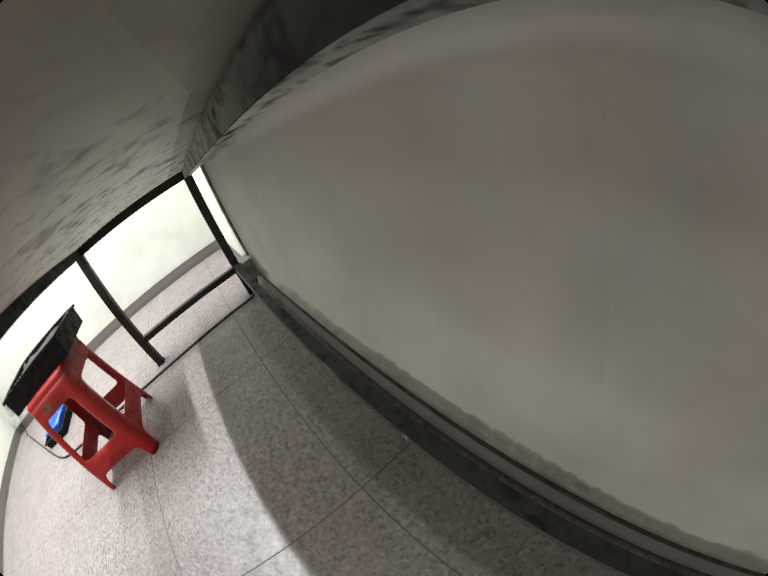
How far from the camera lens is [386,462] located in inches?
22.14

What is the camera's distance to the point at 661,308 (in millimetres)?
117

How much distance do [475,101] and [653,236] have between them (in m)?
0.13

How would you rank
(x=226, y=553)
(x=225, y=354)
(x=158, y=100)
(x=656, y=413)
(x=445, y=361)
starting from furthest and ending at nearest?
(x=225, y=354), (x=226, y=553), (x=445, y=361), (x=656, y=413), (x=158, y=100)

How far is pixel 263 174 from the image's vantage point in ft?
1.58

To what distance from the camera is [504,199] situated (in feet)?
0.57

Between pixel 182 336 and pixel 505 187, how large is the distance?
1.59 metres

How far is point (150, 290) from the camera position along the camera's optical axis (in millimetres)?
1831

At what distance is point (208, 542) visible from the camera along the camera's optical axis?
1.415ft

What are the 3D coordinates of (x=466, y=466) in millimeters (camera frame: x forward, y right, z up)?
(361, 123, -266)

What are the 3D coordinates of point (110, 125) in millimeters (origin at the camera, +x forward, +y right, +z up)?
(102, -174, 103)

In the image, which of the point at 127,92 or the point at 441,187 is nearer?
the point at 127,92

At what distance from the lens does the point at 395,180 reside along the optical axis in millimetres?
241

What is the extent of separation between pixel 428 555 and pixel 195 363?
112.8cm

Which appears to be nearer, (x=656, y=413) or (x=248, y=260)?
(x=656, y=413)

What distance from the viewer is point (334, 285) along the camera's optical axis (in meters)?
0.54

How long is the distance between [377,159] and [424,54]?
110 millimetres

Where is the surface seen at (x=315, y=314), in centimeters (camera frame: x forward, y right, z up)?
(84.9, -20.6, -8.0)

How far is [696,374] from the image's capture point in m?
0.11

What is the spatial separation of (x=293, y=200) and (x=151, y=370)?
133.4 centimetres

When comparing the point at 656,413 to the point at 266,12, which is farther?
the point at 656,413

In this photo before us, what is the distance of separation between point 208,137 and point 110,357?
2.14 metres

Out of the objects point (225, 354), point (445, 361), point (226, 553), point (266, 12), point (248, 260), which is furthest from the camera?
point (248, 260)
